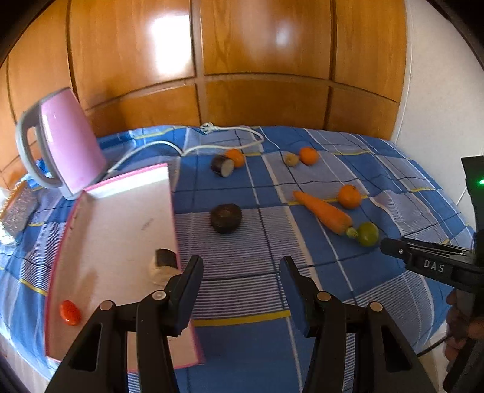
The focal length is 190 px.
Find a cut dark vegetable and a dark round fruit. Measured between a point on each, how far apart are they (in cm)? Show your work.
Cut dark vegetable: at (223, 165), depth ≈ 30.1 cm
Dark round fruit: at (225, 218), depth ≈ 22.0 cm
Gap in the image plane ≈ 8.4 cm
Depth gap = 30.1 - 22.0 = 8.1 cm
Distance = √(gap in the image plane² + depth gap²) = √(8.4² + 8.1²) = 11.7 cm
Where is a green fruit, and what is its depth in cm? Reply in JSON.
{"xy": [367, 233], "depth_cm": 19.1}
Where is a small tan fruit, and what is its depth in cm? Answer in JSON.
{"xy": [291, 159], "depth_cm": 33.4}
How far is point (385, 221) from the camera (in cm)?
22.3
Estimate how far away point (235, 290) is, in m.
0.171
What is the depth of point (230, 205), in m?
0.235
